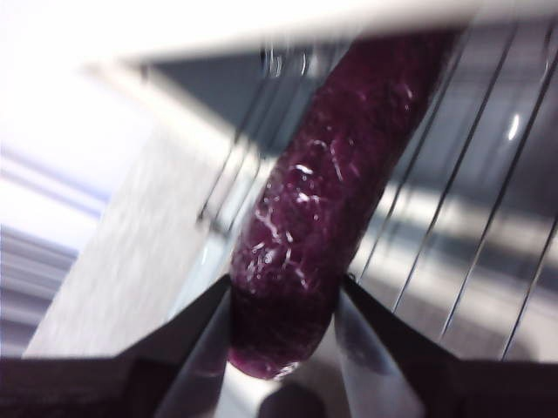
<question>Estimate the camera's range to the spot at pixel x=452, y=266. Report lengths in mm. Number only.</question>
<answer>243</answer>
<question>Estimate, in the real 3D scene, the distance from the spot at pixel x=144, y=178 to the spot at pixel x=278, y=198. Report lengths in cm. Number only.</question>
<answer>52</answer>
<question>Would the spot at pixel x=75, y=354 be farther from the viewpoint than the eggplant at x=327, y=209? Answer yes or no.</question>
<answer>yes</answer>
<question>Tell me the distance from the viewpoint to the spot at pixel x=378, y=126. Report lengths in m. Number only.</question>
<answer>0.11</answer>
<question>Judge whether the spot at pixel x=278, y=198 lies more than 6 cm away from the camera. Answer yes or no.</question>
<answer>yes</answer>
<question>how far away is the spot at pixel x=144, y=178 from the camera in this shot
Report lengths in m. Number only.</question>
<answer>0.58</answer>
